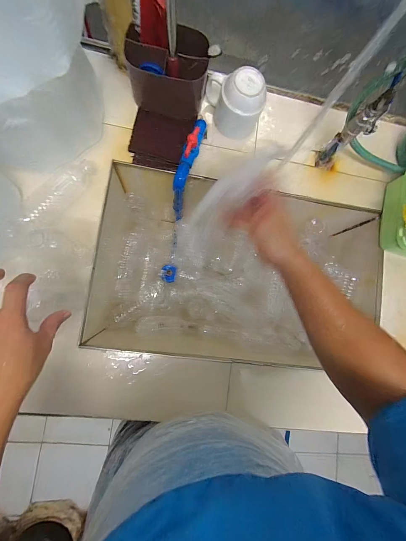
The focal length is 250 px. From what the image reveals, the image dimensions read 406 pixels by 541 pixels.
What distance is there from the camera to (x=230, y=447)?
0.303m

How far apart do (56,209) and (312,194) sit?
605mm

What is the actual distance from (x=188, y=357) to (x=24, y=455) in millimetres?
1290

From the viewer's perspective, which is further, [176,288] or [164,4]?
[176,288]

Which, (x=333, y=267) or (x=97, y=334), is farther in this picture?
(x=333, y=267)

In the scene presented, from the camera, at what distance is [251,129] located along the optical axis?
0.568 meters

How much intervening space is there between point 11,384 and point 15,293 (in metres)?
0.096

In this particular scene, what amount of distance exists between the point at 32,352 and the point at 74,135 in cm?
40.7

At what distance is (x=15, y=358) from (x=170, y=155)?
0.480 m

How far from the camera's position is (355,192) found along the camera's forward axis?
2.070 feet

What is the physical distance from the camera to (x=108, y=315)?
65.3cm

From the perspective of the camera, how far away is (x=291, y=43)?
0.488m

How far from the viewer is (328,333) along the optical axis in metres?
0.329

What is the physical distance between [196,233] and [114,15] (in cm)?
48.1

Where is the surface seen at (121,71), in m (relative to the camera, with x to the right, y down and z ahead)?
(-0.184, -0.450, 0.557)

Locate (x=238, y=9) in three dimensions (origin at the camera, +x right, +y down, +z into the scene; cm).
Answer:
(6.6, -49.3, 46.4)

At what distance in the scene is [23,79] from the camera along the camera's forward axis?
324 millimetres

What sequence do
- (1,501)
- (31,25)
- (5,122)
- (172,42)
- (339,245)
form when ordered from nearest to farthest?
1. (31,25)
2. (5,122)
3. (172,42)
4. (339,245)
5. (1,501)

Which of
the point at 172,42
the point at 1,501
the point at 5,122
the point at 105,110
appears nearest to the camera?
the point at 5,122

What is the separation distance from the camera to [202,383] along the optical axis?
530mm

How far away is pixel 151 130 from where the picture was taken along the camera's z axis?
0.559 metres

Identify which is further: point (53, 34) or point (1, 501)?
point (1, 501)

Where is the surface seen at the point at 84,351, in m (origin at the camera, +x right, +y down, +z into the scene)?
(-0.237, 0.162, 0.494)
